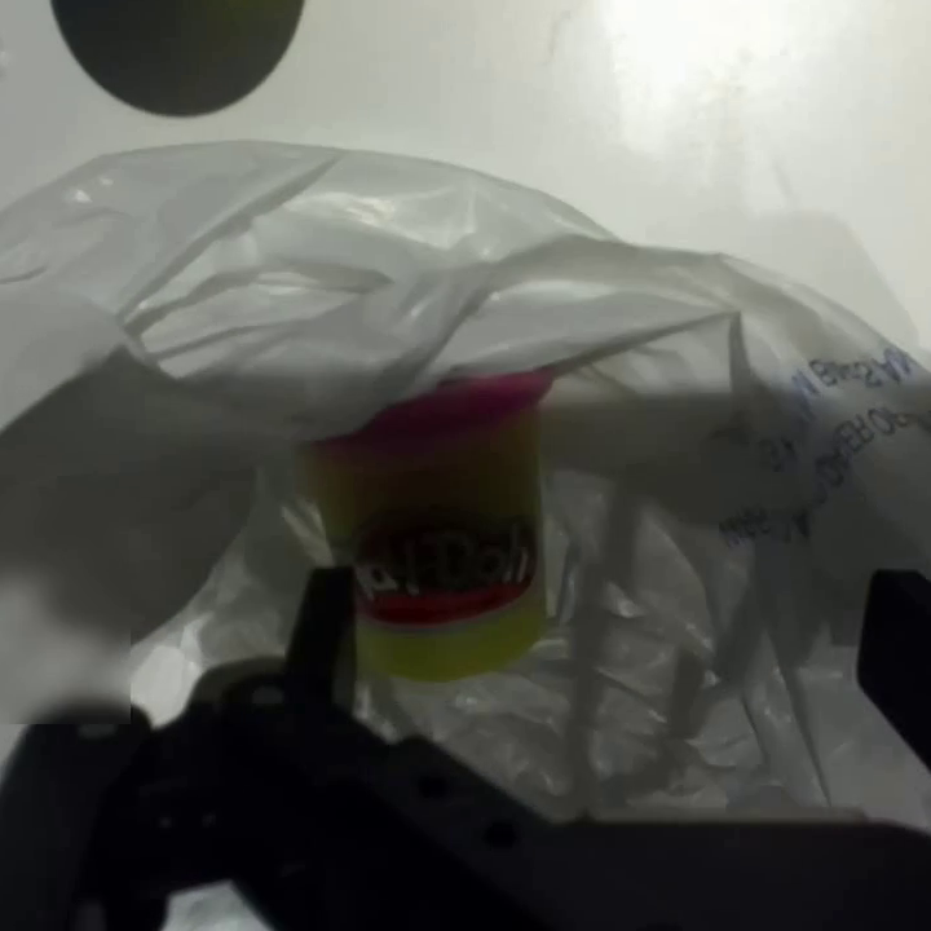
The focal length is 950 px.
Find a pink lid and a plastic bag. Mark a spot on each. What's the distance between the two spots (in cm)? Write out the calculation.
Pink lid: pixel (466, 405), depth ≈ 15.2 cm
Plastic bag: pixel (104, 444), depth ≈ 15.3 cm
Offset in the image plane ≈ 5.9 cm
Depth offset = 15.3 - 15.2 = 0.1 cm
Straight-line distance = sqrt(offset in the image plane^2 + depth offset^2) = sqrt(5.9^2 + 0.1^2) = 5.9 cm
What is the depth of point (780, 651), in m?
0.177
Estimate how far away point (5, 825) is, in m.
0.092
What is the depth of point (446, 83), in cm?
18.1
